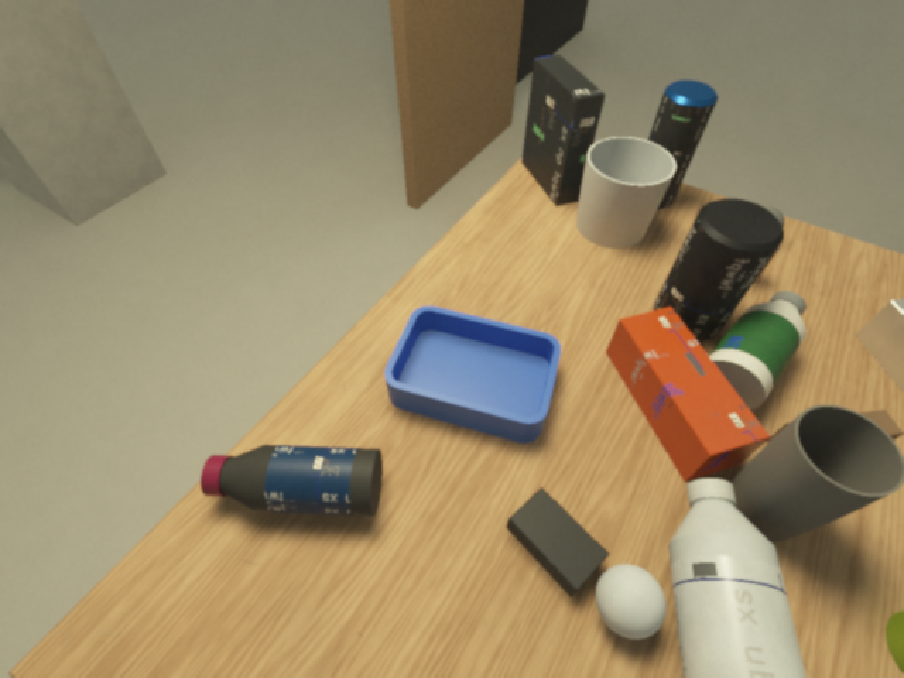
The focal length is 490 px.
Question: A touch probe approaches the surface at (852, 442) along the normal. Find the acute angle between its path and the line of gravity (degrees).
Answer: About 89 deg

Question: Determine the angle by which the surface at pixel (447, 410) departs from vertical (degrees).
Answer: About 0 deg

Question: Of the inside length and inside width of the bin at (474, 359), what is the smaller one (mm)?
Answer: About 82 millimetres

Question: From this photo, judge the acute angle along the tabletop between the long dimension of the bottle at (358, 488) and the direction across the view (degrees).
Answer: About 2 deg

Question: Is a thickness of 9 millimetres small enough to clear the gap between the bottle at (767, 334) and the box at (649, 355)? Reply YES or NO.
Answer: NO

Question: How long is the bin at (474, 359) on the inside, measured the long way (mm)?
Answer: About 127 millimetres

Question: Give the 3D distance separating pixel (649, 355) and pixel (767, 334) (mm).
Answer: About 106 millimetres

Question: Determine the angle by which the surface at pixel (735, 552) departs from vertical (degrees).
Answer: About 79 deg

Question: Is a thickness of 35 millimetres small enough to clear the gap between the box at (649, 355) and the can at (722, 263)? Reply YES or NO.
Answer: NO

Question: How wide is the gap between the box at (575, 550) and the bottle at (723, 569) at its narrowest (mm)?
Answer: About 39 millimetres

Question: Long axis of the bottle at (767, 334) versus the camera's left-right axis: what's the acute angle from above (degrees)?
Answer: About 46 deg

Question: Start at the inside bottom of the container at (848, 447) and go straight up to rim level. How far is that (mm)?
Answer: About 101 millimetres

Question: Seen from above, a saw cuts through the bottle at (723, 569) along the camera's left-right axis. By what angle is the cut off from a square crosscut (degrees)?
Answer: About 9 deg

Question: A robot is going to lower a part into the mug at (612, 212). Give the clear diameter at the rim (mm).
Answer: About 86 millimetres

